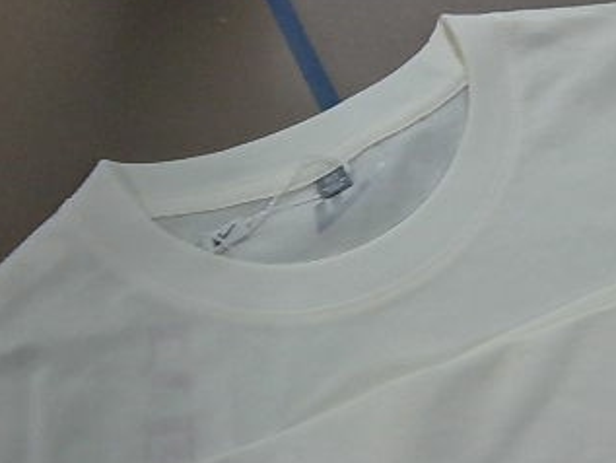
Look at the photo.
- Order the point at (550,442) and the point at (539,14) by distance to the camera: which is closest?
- the point at (550,442)
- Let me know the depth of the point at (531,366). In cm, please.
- 35.4 cm
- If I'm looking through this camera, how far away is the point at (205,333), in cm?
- 37.0 cm
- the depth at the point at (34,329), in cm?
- 37.6 cm
